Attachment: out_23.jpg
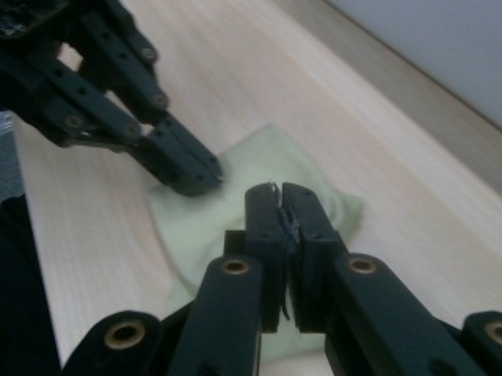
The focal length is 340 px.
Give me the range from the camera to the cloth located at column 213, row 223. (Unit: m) 0.175
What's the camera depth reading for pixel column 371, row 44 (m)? 0.235
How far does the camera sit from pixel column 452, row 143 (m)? 0.186
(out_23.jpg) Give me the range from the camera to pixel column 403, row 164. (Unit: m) 0.183
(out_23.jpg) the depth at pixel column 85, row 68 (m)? 0.160
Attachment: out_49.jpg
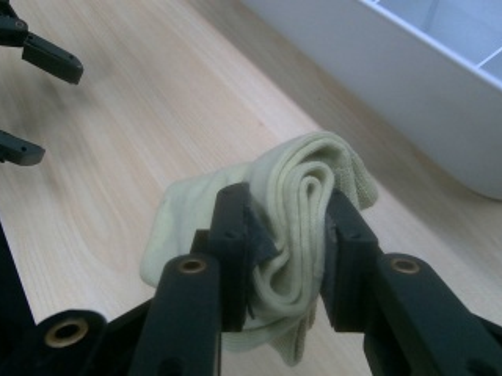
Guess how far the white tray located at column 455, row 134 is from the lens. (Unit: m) 0.153
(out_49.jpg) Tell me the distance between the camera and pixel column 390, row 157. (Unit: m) 0.205
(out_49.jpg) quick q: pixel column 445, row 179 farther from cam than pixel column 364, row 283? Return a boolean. true
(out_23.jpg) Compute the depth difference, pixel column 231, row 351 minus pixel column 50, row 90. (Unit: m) -0.081
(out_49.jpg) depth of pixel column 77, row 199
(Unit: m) 0.240
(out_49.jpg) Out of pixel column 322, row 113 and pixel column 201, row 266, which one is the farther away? pixel column 322, row 113
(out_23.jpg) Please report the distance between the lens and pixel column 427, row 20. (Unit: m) 0.186
